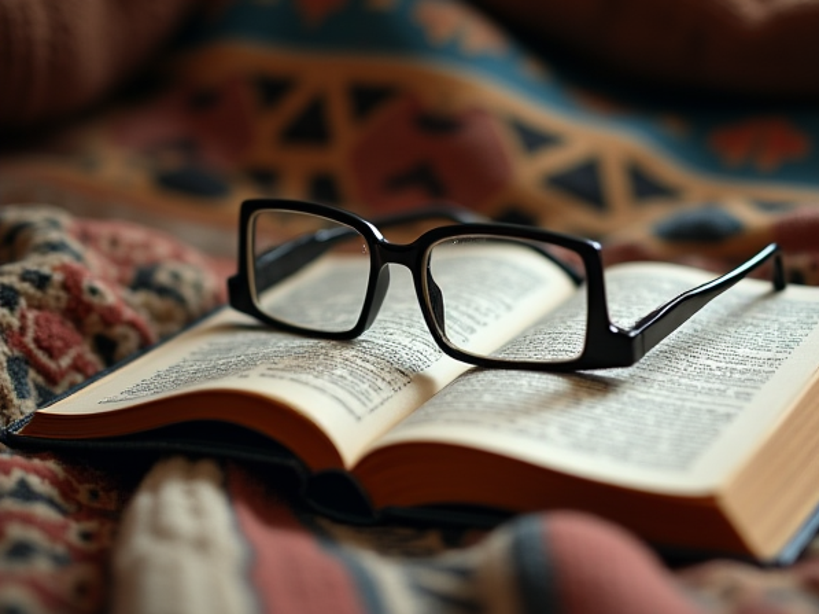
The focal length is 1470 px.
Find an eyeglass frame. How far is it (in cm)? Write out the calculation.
Position in the image: (467, 223)
Opposite edges: (240, 252), (779, 289)
Size in the image = sqrt((779 - 240)^2 + (289 - 252)^2) = 540 px
Physical size ≈ 17.9 cm
Distance = focal length * physical size / size in the image = 1470 * 17.9 / 540 = 48.7 cm
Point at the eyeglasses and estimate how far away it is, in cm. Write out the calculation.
Position in the image: (452, 286)
Opposite edges: (238, 257), (781, 286)
Size in the image = sqrt((781 - 238)^2 + (286 - 257)^2) = 544 px
Physical size ≈ 20.1 cm
Distance = focal length * physical size / size in the image = 1470 * 20.1 / 544 = 54.3 cm
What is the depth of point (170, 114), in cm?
77.8
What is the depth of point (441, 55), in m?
0.748
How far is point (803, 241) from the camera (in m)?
0.610
